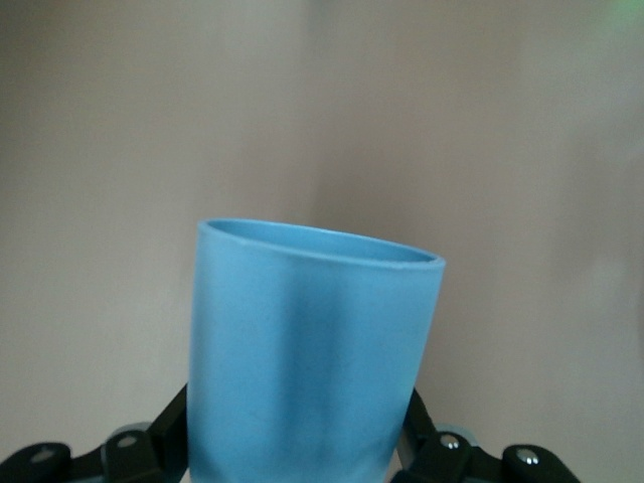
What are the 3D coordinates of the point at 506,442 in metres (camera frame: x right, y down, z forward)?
(0.227, 0.246, 0.484)

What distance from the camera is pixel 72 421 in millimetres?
404

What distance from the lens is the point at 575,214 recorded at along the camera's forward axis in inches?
21.38

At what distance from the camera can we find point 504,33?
1.833 feet

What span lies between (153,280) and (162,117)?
0.629ft

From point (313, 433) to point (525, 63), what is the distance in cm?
62.5

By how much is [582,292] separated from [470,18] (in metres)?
0.415

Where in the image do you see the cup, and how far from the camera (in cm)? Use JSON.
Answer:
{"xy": [312, 352], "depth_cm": 10.0}

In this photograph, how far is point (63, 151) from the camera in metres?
0.433

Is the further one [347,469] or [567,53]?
[567,53]

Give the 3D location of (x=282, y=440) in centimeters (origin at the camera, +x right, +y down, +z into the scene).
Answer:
(-1.2, 5.3, 10.5)

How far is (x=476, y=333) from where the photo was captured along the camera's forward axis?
49.5 centimetres

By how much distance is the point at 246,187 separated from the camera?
0.466 metres

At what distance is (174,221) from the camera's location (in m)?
0.446

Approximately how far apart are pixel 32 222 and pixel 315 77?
36.7 cm

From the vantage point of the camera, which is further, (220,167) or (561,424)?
(561,424)

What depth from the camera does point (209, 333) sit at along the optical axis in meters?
0.104

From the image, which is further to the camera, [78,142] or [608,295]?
[608,295]
